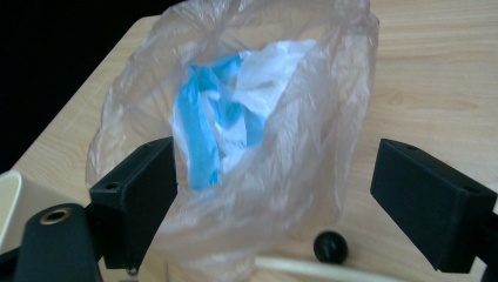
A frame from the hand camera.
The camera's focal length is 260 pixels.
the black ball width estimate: 2cm
